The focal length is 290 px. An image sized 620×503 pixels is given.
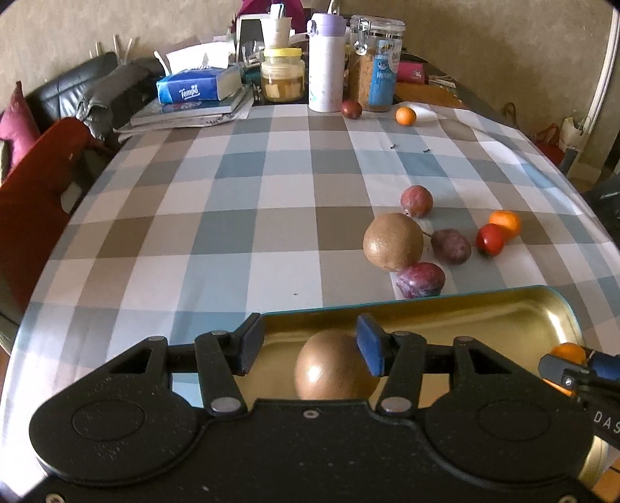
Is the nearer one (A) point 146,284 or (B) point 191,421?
(B) point 191,421

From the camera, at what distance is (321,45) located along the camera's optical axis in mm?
397

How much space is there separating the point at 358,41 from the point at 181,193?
378 millimetres

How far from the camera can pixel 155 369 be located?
71 millimetres

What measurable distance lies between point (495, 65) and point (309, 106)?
5.391 feet

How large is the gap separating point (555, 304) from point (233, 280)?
1.022 ft

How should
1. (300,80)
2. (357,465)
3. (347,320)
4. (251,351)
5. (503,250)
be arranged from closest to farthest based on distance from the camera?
(357,465) → (251,351) → (347,320) → (503,250) → (300,80)

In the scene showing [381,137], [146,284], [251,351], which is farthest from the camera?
[381,137]

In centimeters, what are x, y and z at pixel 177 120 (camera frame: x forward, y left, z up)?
(48.4, 26.7, 26.1)

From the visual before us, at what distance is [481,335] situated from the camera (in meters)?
0.212

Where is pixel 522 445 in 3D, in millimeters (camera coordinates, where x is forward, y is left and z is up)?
(37, -43, -40)

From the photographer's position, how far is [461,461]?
0.039 m

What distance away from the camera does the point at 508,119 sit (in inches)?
60.16

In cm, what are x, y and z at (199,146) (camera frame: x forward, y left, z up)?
(41.4, 18.0, 16.9)

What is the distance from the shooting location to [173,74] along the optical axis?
1.601 ft

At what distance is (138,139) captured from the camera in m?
0.451

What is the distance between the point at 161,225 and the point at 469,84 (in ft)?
6.187

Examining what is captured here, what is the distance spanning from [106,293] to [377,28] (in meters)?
0.547

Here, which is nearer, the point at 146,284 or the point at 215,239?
the point at 146,284

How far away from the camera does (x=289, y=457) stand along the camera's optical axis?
0.147 ft

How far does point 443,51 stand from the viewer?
1.249m

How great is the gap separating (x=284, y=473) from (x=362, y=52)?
0.529m
